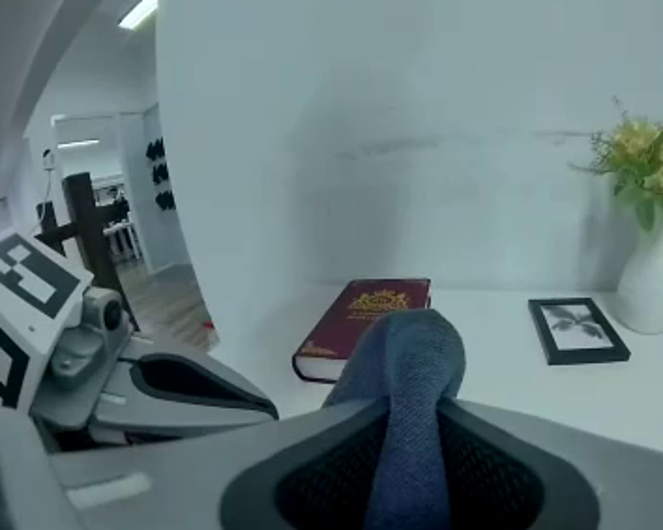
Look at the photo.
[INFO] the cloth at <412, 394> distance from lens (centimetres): 9
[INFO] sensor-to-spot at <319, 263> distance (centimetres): 65
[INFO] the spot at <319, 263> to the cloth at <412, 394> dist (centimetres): 57
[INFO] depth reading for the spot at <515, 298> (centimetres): 42
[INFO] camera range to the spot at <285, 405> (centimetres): 34
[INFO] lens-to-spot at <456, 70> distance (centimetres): 38
